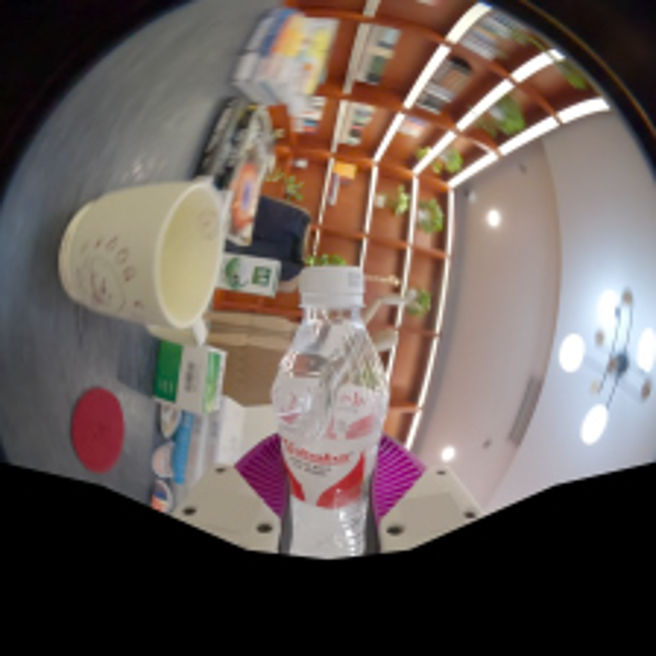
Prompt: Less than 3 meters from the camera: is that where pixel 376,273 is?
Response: yep

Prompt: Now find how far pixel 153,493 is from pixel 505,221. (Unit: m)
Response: 2.53 meters

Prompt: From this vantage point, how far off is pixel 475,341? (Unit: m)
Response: 2.02 meters

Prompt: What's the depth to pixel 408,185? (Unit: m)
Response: 2.33 meters

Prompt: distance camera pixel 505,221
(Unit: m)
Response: 1.66 meters

